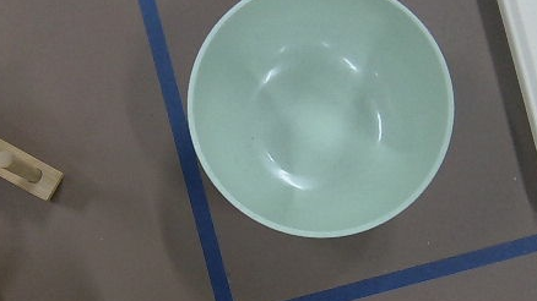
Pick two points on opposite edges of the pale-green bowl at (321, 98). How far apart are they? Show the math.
True size ~ 13.3 cm
Opposite edges: (188, 107), (453, 107)
Apparent size = 453 - 188 = 265 px
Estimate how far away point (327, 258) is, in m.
0.34
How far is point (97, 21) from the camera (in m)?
0.35
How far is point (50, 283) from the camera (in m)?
0.34
